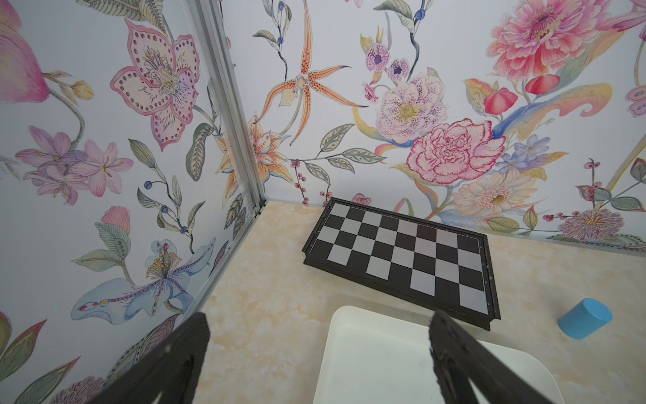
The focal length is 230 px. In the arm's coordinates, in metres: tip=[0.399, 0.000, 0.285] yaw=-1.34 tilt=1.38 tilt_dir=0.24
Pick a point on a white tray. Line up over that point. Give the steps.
White tray: pixel (378, 362)
Where the gripper would land: below the image
Error right in the image ≈ 0.071 m
Error up in the image ≈ 0.073 m
Image right, in the arm's axes = (cos(yaw), sin(yaw)) = (cos(-1.34), sin(-1.34)) = (0.229, -0.973)
Image up, in the arm's axes = (-sin(yaw), cos(yaw)) = (0.973, 0.229)
Move = error right × image right + error up × image up = 0.071 × (0.229, -0.973) + 0.073 × (0.973, 0.229) = (0.087, -0.052) m
New position = tip + move = (0.399, 0.000) + (0.087, -0.052) = (0.486, -0.052) m
Length of the move = √(0.087² + (-0.052)²) = 0.101 m
Lined up already (within 0.02 m)? 0.101 ≥ 0.02, so no
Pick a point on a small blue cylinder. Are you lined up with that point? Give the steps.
Small blue cylinder: pixel (588, 316)
Where the gripper would land: below the image
Error right in the image ≈ 0.352 m
Error up in the image ≈ 0.103 m
Image right, in the arm's axes = (cos(yaw), sin(yaw)) = (cos(-1.34), sin(-1.34)) = (0.229, -0.973)
Image up, in the arm's axes = (-sin(yaw), cos(yaw)) = (0.973, 0.229)
Move = error right × image right + error up × image up = 0.352 × (0.229, -0.973) + 0.103 × (0.973, 0.229) = (0.181, -0.319) m
New position = tip + move = (0.399, 0.000) + (0.181, -0.319) = (0.580, -0.319) m
Length of the move = √(0.181² + (-0.319)²) = 0.367 m
Lined up (within 0.02 m)? 0.367 ≥ 0.02, so no
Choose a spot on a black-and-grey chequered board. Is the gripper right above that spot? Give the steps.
Black-and-grey chequered board: pixel (425, 261)
Where the gripper would land: below the image
Error right in the image ≈ 0.174 m
Error up in the image ≈ 0.202 m
Image right, in the arm's axes = (cos(yaw), sin(yaw)) = (cos(-1.34), sin(-1.34)) = (0.229, -0.973)
Image up, in the arm's axes = (-sin(yaw), cos(yaw)) = (0.973, 0.229)
Move = error right × image right + error up × image up = 0.174 × (0.229, -0.973) + 0.202 × (0.973, 0.229) = (0.236, -0.123) m
New position = tip + move = (0.399, 0.000) + (0.236, -0.123) = (0.635, -0.123) m
Length of the move = √(0.236² + (-0.123)²) = 0.266 m
Lined up (within 0.02 m)? 0.266 ≥ 0.02, so no
